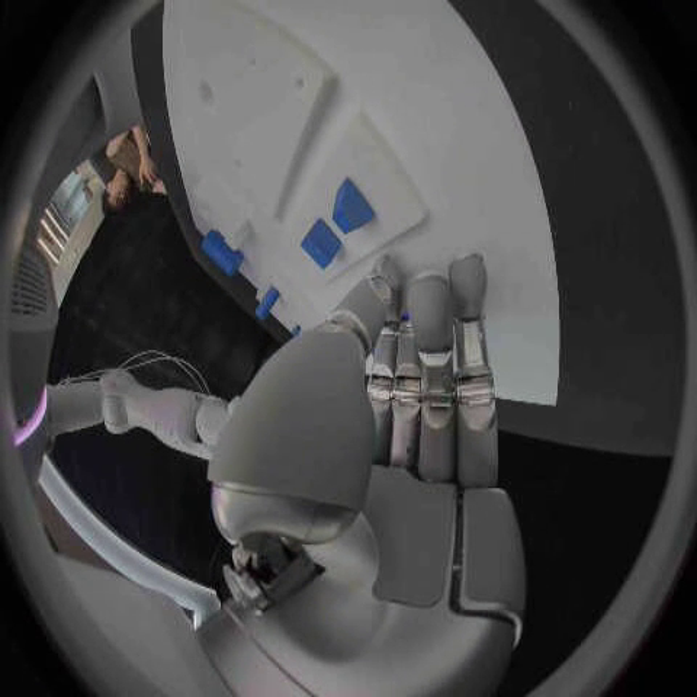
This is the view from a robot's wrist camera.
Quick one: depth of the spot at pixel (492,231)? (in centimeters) Depth: 7.3 cm.
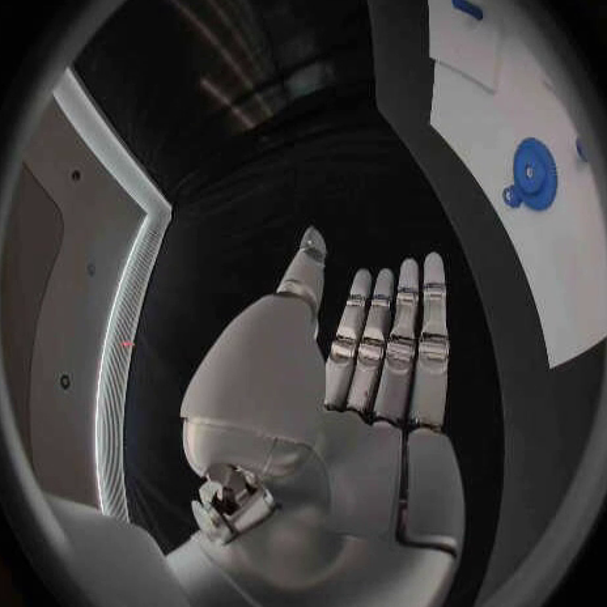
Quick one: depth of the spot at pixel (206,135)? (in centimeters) Depth: 95.0 cm.
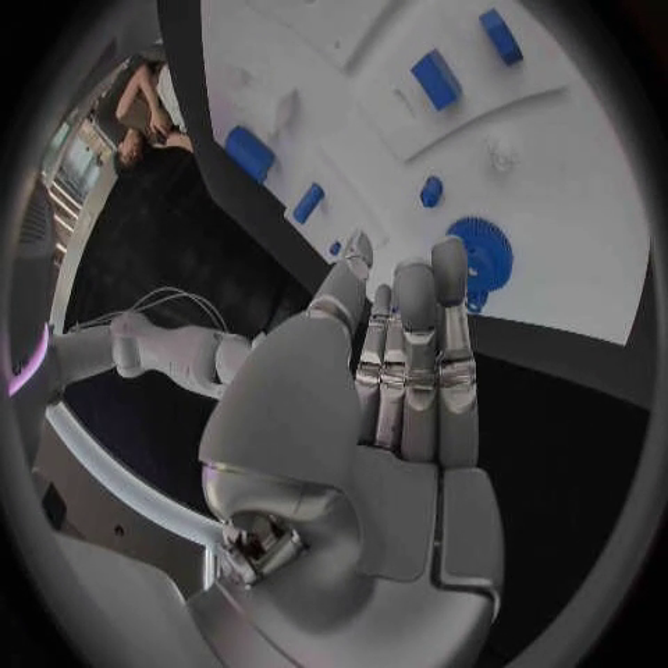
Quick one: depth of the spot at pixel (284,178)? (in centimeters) Depth: 21.7 cm.
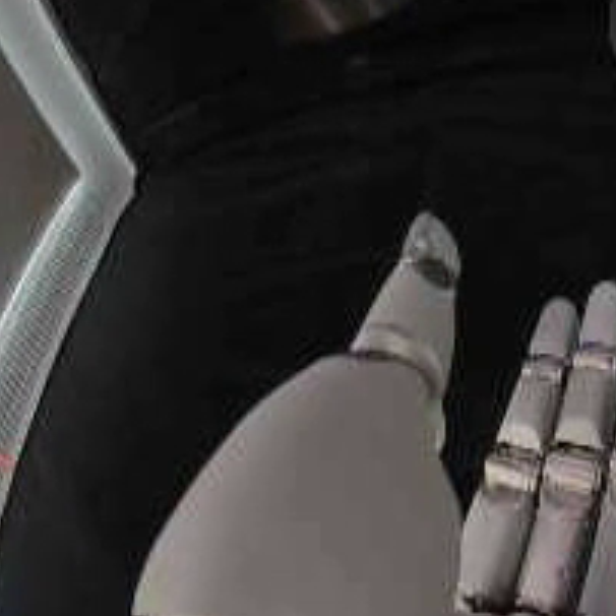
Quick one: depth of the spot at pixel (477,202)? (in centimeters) Depth: 84.8 cm.
